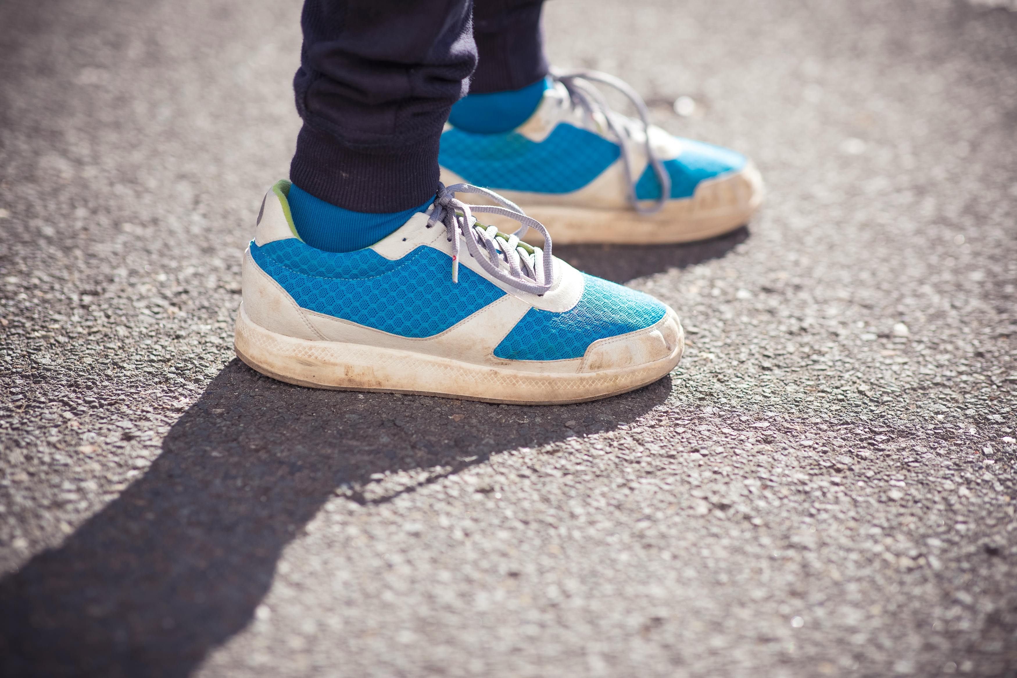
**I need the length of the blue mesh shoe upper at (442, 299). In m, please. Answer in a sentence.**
The longest measurement of the blue mesh shoe upper at (442, 299) is around 0.237m.

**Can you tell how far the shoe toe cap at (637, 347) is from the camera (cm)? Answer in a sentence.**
In this image, the depth of the shoe toe cap at (637, 347) is roughly 63.8cm.

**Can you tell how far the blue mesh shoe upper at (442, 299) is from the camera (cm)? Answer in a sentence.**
In camera coordinates, the blue mesh shoe upper at (442, 299) has a depth of 61.2cm.

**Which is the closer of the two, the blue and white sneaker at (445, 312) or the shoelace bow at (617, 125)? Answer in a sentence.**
Of the blue and white sneaker at (445, 312) and the shoelace bow at (617, 125), the lower depth value goes to the blue and white sneaker.

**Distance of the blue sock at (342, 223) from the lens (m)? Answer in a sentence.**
From where the picture was taken, the blue sock at (342, 223) is about 0.607m away.

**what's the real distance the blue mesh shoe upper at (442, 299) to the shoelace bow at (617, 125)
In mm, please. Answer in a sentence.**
As the crow flies, the blue mesh shoe upper at (442, 299) to the shoelace bow at (617, 125) is 265mm.

